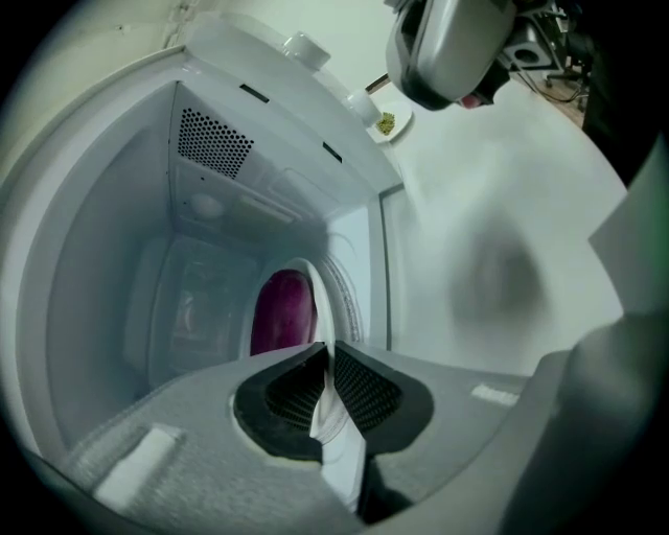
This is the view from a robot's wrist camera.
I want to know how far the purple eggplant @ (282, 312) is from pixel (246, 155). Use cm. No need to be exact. About 14 cm
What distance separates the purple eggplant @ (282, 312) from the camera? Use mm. About 139 mm
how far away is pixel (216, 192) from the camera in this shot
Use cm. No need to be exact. About 13 cm
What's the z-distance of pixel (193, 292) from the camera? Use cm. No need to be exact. About 23 cm
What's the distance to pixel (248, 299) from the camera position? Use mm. About 285 mm
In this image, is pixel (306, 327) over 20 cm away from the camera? No
